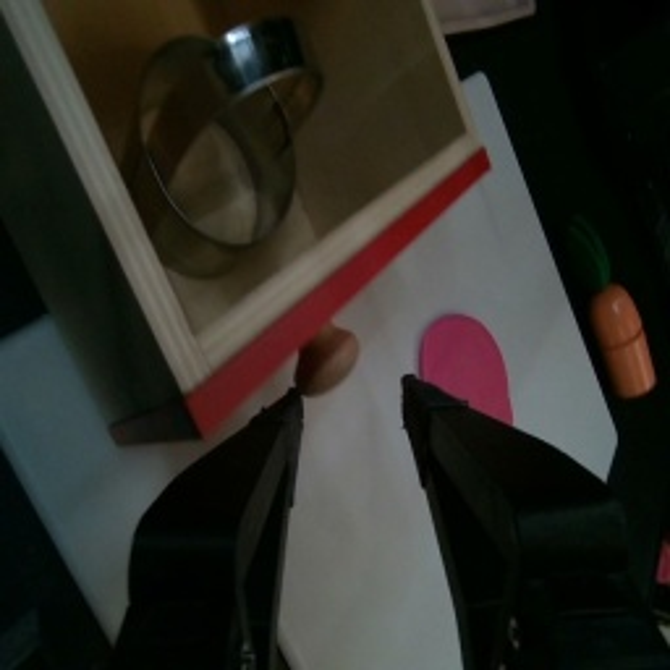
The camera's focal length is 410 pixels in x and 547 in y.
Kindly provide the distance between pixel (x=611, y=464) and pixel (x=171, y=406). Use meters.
approx. 0.377 meters
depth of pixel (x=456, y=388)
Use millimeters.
approx. 235 millimeters
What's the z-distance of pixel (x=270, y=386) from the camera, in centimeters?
approx. 17.5 centimeters
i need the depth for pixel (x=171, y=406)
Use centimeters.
approx. 7.4 centimeters
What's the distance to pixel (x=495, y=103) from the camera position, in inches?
approx. 12.6 inches
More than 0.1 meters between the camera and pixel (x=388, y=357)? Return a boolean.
true
